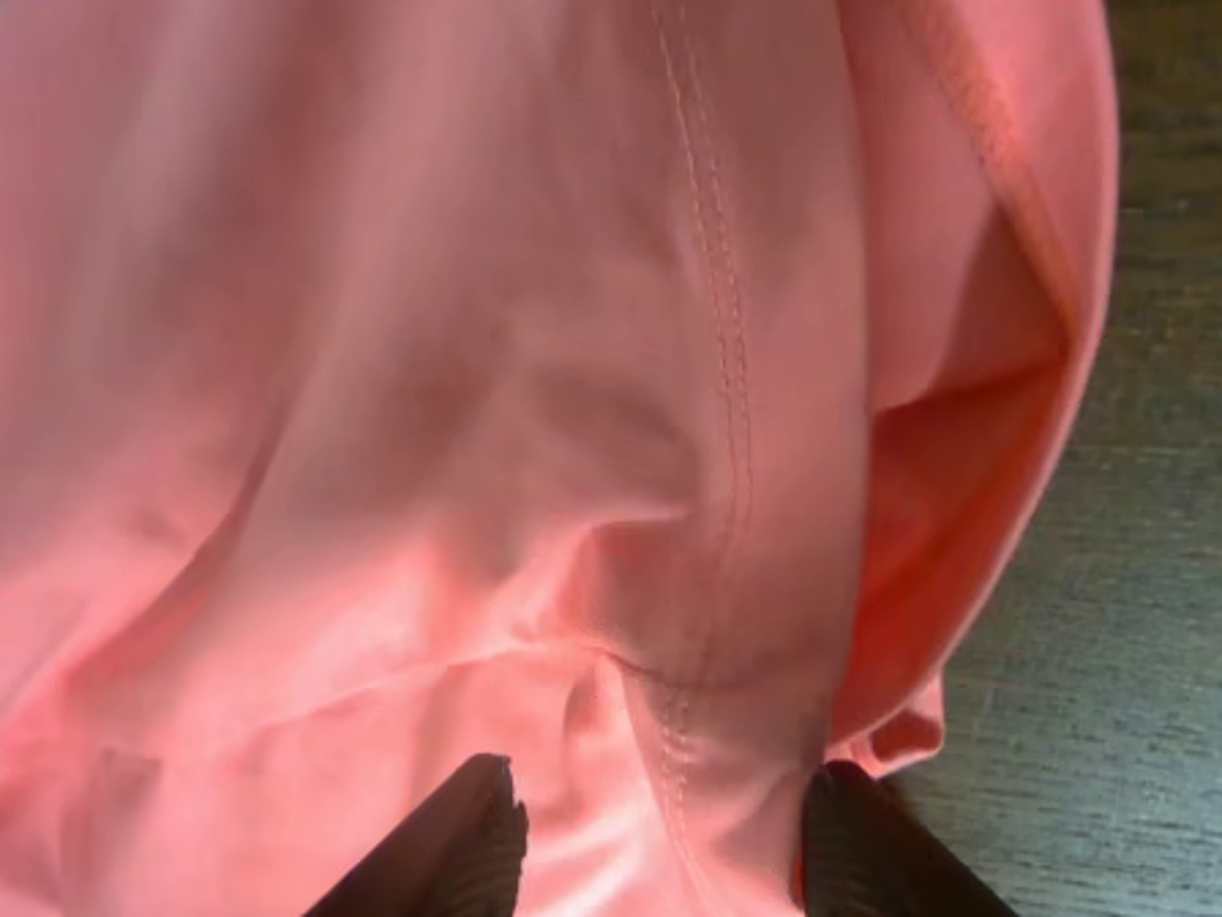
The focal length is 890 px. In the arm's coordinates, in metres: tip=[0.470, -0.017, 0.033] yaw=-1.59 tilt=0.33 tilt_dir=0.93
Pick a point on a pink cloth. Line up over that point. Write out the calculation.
Pink cloth: at (443, 356)
Going straight down, the gripper lands at: (686, 739)
Offset right in the image: about -0.036 m
Offset up in the image: about 0.043 m
Image right, in the arm's axes = (cos(yaw), sin(yaw)) = (cos(-1.59), sin(-1.59)) = (-0.019, -1.000)
Image up, in the arm's axes = (-sin(yaw), cos(yaw)) = (1.000, -0.019)
Move = offset right * image right + offset up * image up = -0.036 * (-0.019, -1.000) + 0.043 * (1.000, -0.019) = (0.044, 0.035) m
Goal = tip + move = (0.470, -0.017) + (0.044, 0.035) = (0.514, 0.018) m
Length of the move = sqrt(0.044^2 + 0.035^2) = 0.056 m
Already lined up (within 0.02 m)? 0.056 >= 0.02, so no
